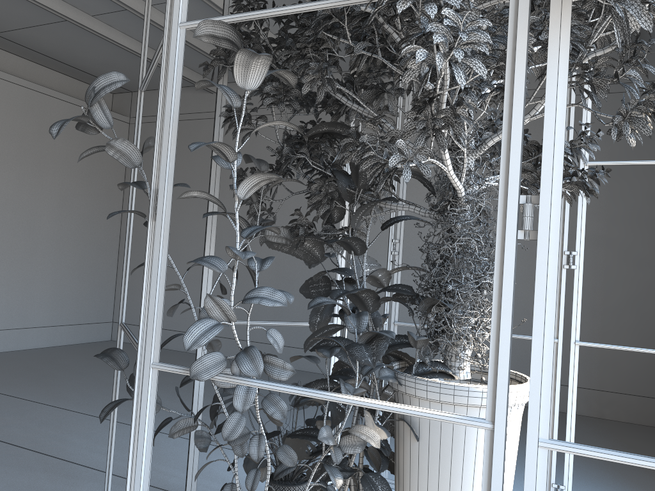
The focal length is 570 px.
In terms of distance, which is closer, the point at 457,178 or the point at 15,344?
the point at 457,178

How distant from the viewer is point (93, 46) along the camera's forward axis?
7.87 m

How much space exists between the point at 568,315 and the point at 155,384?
593cm

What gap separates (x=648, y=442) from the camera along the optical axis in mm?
5565

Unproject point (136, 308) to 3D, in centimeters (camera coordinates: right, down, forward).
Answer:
(-321, 106, 954)

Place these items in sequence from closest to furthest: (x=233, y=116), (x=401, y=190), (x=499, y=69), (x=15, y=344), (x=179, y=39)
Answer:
(x=499, y=69)
(x=179, y=39)
(x=233, y=116)
(x=401, y=190)
(x=15, y=344)

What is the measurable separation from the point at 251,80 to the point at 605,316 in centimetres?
614

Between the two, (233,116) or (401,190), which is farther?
(401,190)

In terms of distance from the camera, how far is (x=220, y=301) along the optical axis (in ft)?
5.18

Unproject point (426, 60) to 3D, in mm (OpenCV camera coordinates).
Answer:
(244, -457, 1401)

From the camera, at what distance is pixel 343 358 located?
2.28 m

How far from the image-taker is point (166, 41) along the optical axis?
1.92 m

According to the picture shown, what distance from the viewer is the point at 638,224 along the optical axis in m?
6.43

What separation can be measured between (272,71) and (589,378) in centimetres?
620

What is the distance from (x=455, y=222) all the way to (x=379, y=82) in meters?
0.68

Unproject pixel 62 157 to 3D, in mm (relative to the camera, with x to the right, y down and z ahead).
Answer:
(-4062, -1348, 8691)

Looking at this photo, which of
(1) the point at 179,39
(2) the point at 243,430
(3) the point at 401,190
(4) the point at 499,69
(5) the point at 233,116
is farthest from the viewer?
(3) the point at 401,190

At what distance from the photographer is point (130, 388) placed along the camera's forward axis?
225cm

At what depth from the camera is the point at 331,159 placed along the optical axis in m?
2.86

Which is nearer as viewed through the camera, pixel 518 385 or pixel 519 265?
pixel 518 385

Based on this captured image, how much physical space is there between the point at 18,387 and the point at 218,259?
5493 millimetres

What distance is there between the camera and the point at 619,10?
1.35m

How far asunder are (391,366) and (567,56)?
1.26 m
